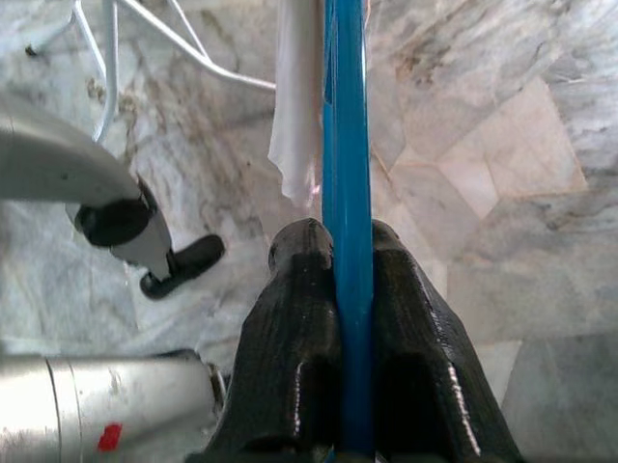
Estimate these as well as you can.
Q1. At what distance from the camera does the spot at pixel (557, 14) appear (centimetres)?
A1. About 102.2 cm

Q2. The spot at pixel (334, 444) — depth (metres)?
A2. About 0.061 m

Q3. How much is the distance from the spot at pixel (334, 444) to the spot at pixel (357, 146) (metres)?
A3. About 0.049 m

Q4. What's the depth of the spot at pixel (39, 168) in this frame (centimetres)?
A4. About 34.3 cm

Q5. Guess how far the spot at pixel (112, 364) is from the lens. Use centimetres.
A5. About 27.9 cm

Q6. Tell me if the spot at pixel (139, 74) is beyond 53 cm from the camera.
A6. Yes

